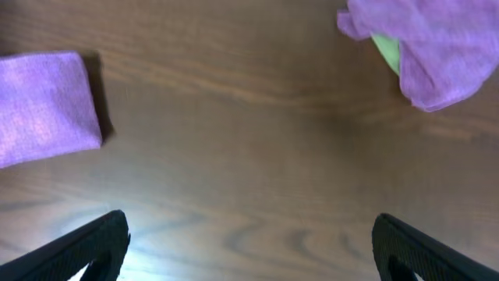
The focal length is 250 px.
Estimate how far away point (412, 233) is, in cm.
7.5
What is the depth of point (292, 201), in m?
0.380
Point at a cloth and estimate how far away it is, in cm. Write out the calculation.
Pixel: (49, 124)
Opposite edges: (30, 54), (51, 156)
Apparent span = √((51 − 30)² + (156 − 54)²) = 104 px
Real span ≈ 13.0 cm
Distance = focal length × real span ÷ apparent span = 250 × 13.0 ÷ 104 = 31.2 cm
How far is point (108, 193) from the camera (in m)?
0.350
